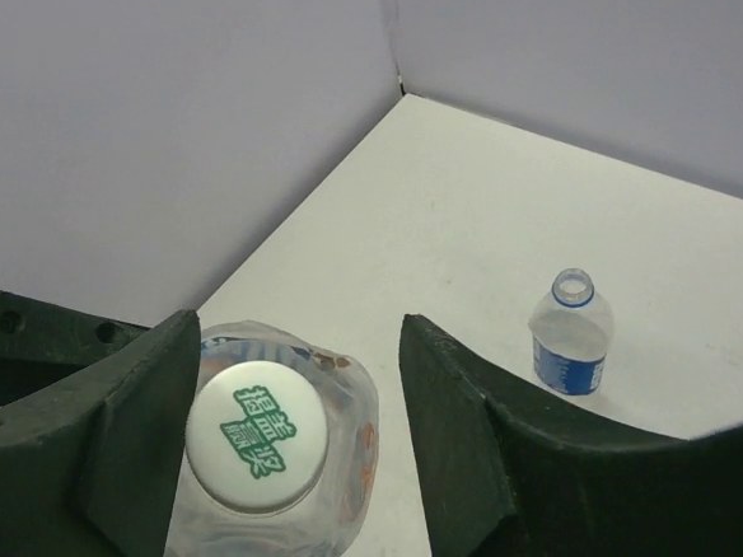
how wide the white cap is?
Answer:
0.030 meters
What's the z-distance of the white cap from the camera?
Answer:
0.116 meters
